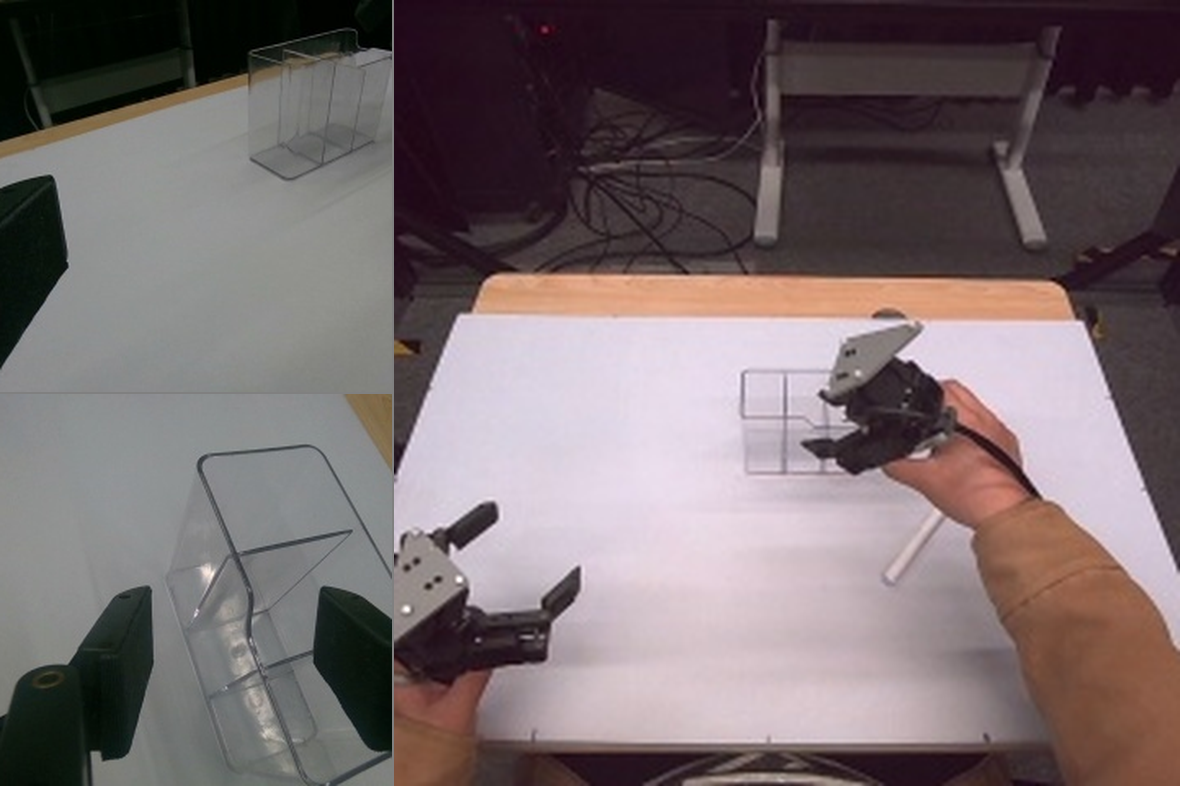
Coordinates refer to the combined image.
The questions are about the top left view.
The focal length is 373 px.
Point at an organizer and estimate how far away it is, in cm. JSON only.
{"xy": [317, 103], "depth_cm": 31.2}
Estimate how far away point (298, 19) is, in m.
1.461
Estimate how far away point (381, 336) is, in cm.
20.7
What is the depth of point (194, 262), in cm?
26.5
